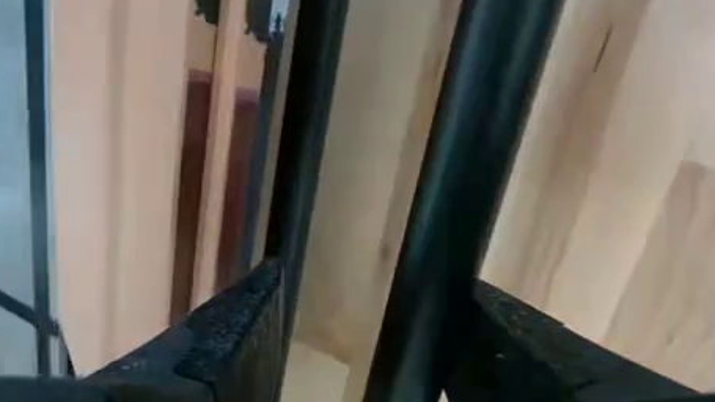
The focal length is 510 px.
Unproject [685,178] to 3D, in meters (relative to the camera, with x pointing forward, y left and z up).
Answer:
(0.170, -0.104, 0.007)

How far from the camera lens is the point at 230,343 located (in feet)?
0.220

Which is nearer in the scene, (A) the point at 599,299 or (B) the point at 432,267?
(B) the point at 432,267

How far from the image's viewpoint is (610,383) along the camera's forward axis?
2.35 inches

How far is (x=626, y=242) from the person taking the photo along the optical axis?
0.182 m

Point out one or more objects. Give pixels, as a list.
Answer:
- black rack bar (456, 208)

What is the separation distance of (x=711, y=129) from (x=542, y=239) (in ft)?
0.199

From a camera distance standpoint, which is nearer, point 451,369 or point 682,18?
point 451,369

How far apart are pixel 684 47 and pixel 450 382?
5.17 inches

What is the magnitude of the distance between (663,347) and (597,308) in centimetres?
2.5

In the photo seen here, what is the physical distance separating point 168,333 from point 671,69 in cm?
16.4

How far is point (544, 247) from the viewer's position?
0.630 ft

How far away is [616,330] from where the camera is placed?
0.192 meters

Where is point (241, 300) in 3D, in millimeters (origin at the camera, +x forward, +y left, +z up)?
(81, 19, -16)

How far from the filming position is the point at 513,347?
0.069 m

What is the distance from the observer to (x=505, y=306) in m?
0.081

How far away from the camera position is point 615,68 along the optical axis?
168mm

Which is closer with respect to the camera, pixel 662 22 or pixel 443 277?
pixel 443 277
